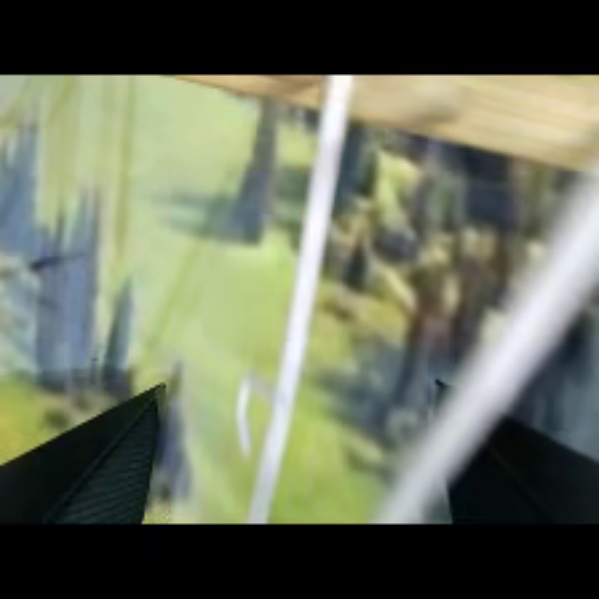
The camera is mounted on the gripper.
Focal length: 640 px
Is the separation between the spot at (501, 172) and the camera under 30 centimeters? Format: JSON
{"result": true}

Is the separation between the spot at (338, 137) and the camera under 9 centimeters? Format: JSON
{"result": false}

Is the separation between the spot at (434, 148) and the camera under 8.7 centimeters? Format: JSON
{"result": false}

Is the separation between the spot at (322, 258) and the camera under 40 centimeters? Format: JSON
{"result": true}

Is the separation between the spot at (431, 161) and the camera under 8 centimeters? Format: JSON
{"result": false}

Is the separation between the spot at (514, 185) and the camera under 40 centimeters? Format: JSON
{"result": true}

